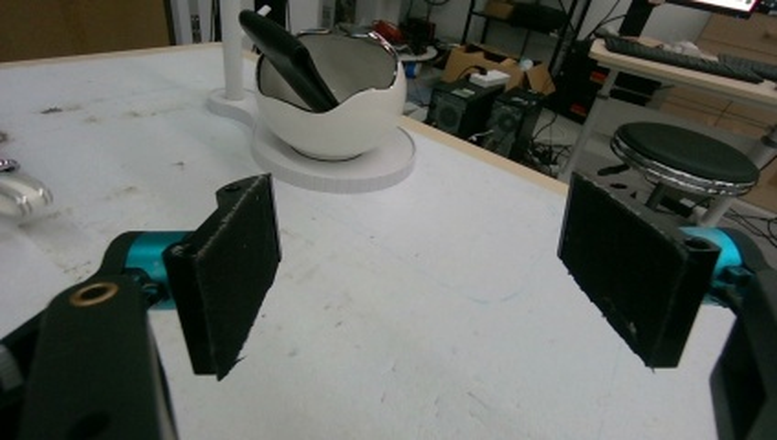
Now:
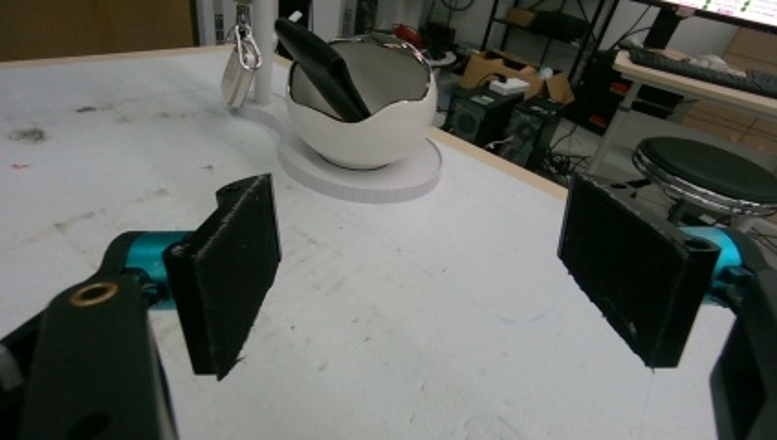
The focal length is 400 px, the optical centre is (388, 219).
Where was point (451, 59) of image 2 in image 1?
[432, 54]
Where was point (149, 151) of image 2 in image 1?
[118, 150]
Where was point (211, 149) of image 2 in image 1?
[182, 146]
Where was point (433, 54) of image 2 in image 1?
[414, 49]
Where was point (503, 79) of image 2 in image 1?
[483, 72]
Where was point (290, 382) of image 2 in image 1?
[261, 368]
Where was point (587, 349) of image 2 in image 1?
[557, 324]
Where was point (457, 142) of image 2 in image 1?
[433, 131]
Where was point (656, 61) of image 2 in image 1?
[631, 48]
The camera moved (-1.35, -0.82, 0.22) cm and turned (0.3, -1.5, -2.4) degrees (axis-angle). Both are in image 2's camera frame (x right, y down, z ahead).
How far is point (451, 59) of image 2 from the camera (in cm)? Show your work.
In image 1: (432, 54)
Lens distortion: small
Corrected for the turn = (432, 54) rotated by (-0.3, 1.5, 2.4) degrees = (449, 58)
Parallax in x = 449 - 451 = -2 px, too small to triangulate
Depth by eye: about 313.5 cm
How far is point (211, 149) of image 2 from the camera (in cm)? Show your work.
In image 1: (182, 146)
Lens distortion: small
Corrected for the turn = (182, 146) rotated by (-0.3, 1.5, 2.4) degrees = (198, 141)
Parallax in x = 198 - 211 = -13 px
Pixels from centre = 198 - 388 = -190 px
Depth = (focal length * move right - pixels from centre * move ahead) / parallax = (400 * (-1.35) - (-190) * 0.22) / (-13) = (-540 - (-41.8)) / (-13) = -498.2 / (-13) = 38.3 cm
